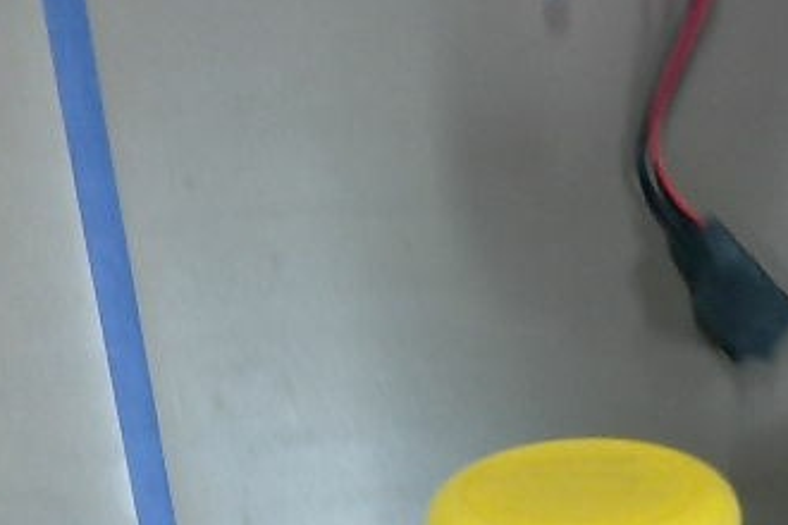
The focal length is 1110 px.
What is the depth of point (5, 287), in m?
0.255
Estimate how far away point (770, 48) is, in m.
0.241
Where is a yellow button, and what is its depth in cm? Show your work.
Pixel: (579, 516)
Edges: (431, 517), (739, 517)
Apparent span = 739 - 431 = 308 px
Physical span ≈ 3.7 cm
Distance = focal length * physical span / apparent span = 1110 * 3.7 / 308 = 13.3 cm
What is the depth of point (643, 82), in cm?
24.3
